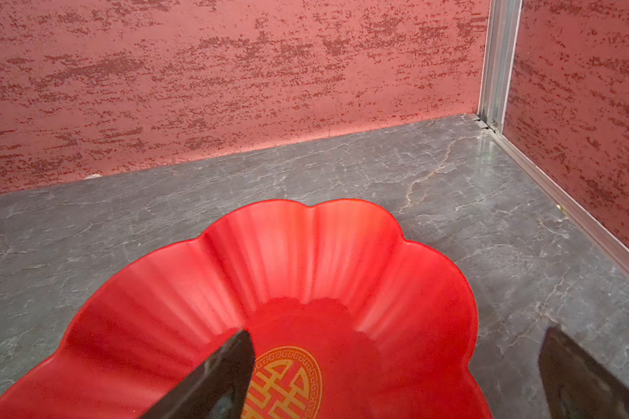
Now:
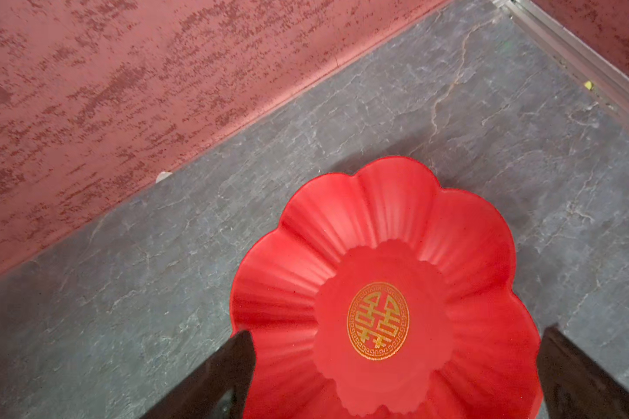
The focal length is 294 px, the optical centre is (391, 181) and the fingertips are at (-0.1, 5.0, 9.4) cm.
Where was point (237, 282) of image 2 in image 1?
[105, 289]
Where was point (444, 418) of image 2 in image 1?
out of view
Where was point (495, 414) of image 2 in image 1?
out of view
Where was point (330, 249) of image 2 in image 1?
[249, 290]
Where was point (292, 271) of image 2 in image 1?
[188, 302]
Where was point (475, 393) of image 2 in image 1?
out of view
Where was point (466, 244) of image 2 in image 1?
[418, 314]
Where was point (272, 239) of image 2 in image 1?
[183, 249]
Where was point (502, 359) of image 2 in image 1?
out of view
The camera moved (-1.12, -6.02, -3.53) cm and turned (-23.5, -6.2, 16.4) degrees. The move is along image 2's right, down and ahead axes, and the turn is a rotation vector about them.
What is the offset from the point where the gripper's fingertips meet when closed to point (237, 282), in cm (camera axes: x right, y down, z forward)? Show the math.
In image 1: (105, 289)
Lens distortion: small
With the camera's turn undone = (105, 289) rotated by (23.5, 6.2, -16.4) degrees = (203, 220)
Parallax in y = 220 - 282 = -62 px
Pixels from centre = 220 - 181 = 39 px
Depth = (focal length * move down - pixels from centre * move ahead) / parallax = (294 * (-6.02) - 39 * (-3.53)) / (-62) = (-1769.88 - (-137.67)) / (-62) = -1632.21 / (-62) = 26.3 cm
Right of the camera ≈ -13.8 cm
Down from the camera ≈ 8.5 cm
From the fingertips = (right, down, depth) - fingertips = (-13.8, 8.5, 26.3) - (-0.1, 5.0, 9.4) = (-13.7, 3.5, 16.9) cm
Between the fingers? no
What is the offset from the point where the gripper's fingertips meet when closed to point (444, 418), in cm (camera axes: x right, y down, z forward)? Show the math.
In image 1: out of view, so can't triangulate
Estimated depth ≈ 20.5 cm
Right of the camera ≈ 3.7 cm
Down from the camera ≈ 15.6 cm
From the fingertips = (right, down, depth) - fingertips = (3.7, 15.6, 20.5) - (-0.1, 5.0, 9.4) = (3.8, 10.6, 11.1) cm
Between the fingers? no
